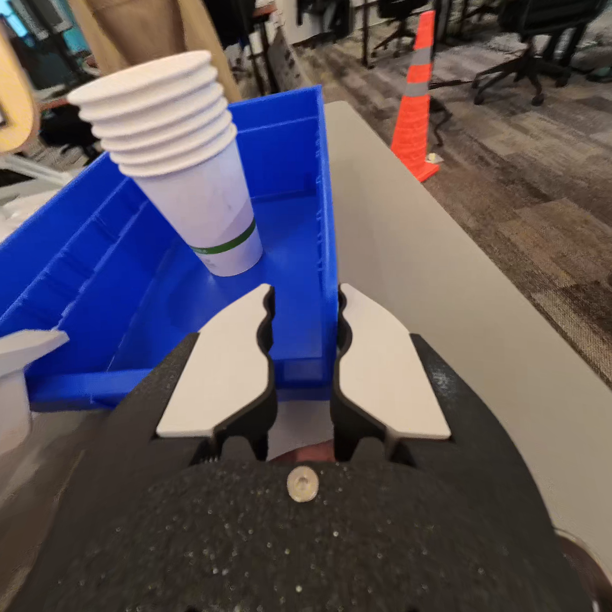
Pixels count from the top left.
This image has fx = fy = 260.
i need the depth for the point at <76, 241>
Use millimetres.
Roughly 203 mm from the viewpoint.

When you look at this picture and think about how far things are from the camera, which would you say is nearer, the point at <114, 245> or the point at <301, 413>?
I'd say the point at <301, 413>.

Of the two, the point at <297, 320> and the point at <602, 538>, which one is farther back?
The point at <297, 320> is more distant.

